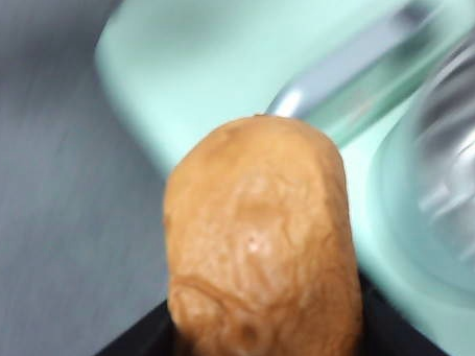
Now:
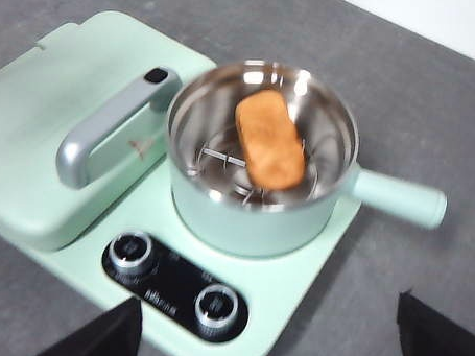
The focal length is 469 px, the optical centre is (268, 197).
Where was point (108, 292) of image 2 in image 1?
hidden
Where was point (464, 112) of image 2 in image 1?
out of view
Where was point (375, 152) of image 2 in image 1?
out of view
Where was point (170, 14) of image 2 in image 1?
out of view
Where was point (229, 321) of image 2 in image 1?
out of view
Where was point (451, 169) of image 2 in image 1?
out of view
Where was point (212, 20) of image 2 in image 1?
out of view
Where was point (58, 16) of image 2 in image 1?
out of view
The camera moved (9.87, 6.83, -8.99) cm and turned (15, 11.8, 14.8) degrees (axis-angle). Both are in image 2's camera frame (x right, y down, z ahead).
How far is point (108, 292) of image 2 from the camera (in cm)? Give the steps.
Match in image 1: hidden, so can't triangulate
Depth ≈ 37.6 cm
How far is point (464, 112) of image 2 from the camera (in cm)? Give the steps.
Match in image 1: out of view, so can't triangulate
Depth ≈ 61.8 cm
